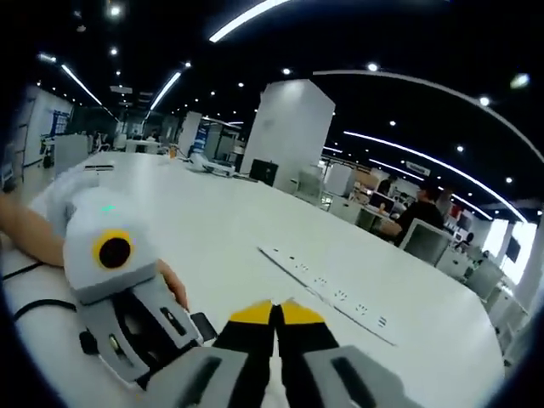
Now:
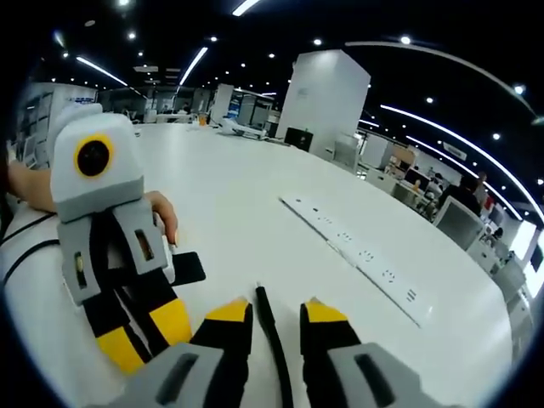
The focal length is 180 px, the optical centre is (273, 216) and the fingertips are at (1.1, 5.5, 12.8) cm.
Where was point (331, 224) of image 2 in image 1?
[307, 271]
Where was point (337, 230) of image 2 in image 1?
[313, 276]
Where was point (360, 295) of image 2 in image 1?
[340, 329]
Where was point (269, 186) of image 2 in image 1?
[247, 235]
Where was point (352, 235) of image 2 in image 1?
[327, 278]
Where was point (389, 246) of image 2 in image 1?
[360, 282]
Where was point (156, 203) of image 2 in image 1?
[165, 275]
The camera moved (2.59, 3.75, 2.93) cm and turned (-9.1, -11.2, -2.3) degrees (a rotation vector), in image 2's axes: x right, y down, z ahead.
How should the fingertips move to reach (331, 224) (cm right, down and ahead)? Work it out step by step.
Match in image 1: (307, 271)
Lens distortion: too large to triangulate
Depth by eye ≈ 26.6 cm
Right of the camera ≈ 8.8 cm
Down from the camera ≈ 1.3 cm
Offset = (right, down, depth) - fingertips = (8.8, 1.3, 26.6) - (1.1, 5.5, 12.8) = (7.7, -4.2, 13.8) cm
Would the fingertips close on that exact spot? no
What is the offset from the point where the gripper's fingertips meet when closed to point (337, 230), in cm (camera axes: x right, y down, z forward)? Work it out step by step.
Match in image 1: (313, 276)
Lens distortion: too large to triangulate
Depth by eye ≈ 25.5 cm
Right of the camera ≈ 9.4 cm
Down from the camera ≈ 2.2 cm
Offset = (right, down, depth) - fingertips = (9.4, 2.2, 25.5) - (1.1, 5.5, 12.8) = (8.3, -3.3, 12.7) cm
Would the fingertips close on that exact spot? no
